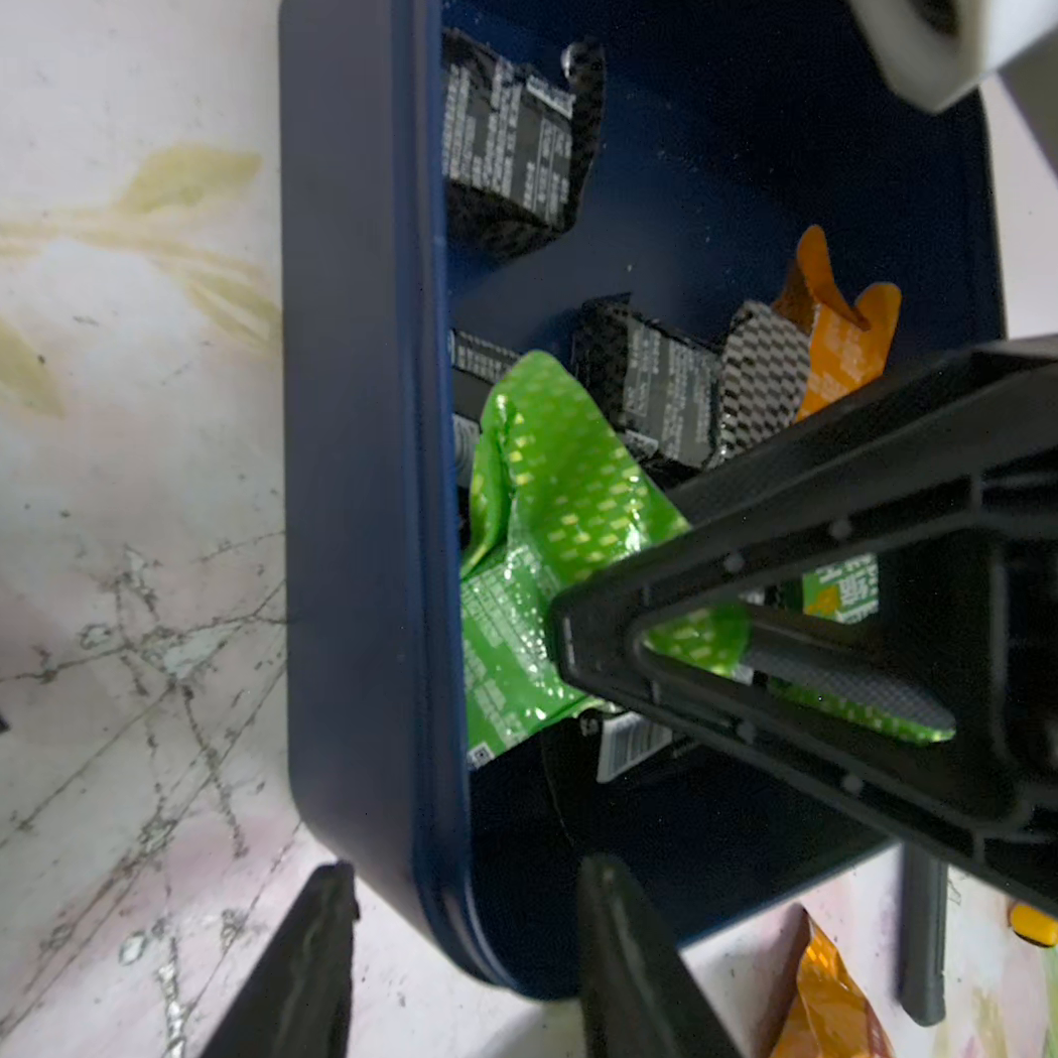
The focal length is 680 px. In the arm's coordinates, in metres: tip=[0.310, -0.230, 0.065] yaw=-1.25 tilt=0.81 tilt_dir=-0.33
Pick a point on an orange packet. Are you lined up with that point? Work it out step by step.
Orange packet: at (852, 334)
Where the gripper would land if it went straight down: (465, 900)
Offset right in the picture ≈ 0.150 m
Offset up in the picture ≈ 0.118 m
Picture right, in the arm's axes = (cos(yaw), sin(yaw)) = (cos(-1.25), sin(-1.25)) = (0.315, -0.949)
Picture up, in the arm's axes = (-sin(yaw), cos(yaw)) = (0.949, 0.315)
Move = offset right × picture right + offset up × picture up = 0.150 × (0.315, -0.949) + 0.118 × (0.949, 0.315) = (0.159, -0.105) m
Goal = tip + move = (0.310, -0.230) + (0.159, -0.105) = (0.469, -0.335) m
Distance to move = √(0.159² + (-0.105)²) = 0.191 m
Lined up (within 0.02 m)? 0.191 ≥ 0.02, so no
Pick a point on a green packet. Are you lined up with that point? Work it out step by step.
Green packet: at (570, 510)
Where the gripper would land if it went straight down: (465, 900)
Offset right in the picture ≈ 0.031 m
Offset up in the picture ≈ 0.056 m
Picture right, in the arm's axes = (cos(yaw), sin(yaw)) = (cos(-1.25), sin(-1.25)) = (0.315, -0.949)
Picture up, in the arm's axes = (-sin(yaw), cos(yaw)) = (0.949, 0.315)
Move = offset right × picture right + offset up × picture up = 0.031 × (0.315, -0.949) + 0.056 × (0.949, 0.315) = (0.063, -0.012) m
Goal = tip + move = (0.310, -0.230) + (0.063, -0.012) = (0.373, -0.242) m
Distance to move = √(0.063² + (-0.012)²) = 0.064 m
Lined up (within 0.02 m)? 0.064 ≥ 0.02, so no
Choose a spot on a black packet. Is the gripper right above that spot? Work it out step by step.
Black packet: at (523, 127)
Where the gripper would land if it went straight down: (465, 900)
Offset right in the picture ≈ 0.027 m
Offset up in the picture ≈ 0.136 m
Picture right, in the arm's axes = (cos(yaw), sin(yaw)) = (cos(-1.25), sin(-1.25)) = (0.315, -0.949)
Picture up, in the arm's axes = (-sin(yaw), cos(yaw)) = (0.949, 0.315)
Move = offset right × picture right + offset up × picture up = 0.027 × (0.315, -0.949) + 0.136 × (0.949, 0.315) = (0.138, 0.017) m
Goal = tip + move = (0.310, -0.230) + (0.138, 0.017) = (0.448, -0.213) m
Distance to move = √(0.138² + 0.017²) = 0.139 m
Lined up (within 0.02 m)? 0.139 ≥ 0.02, so no
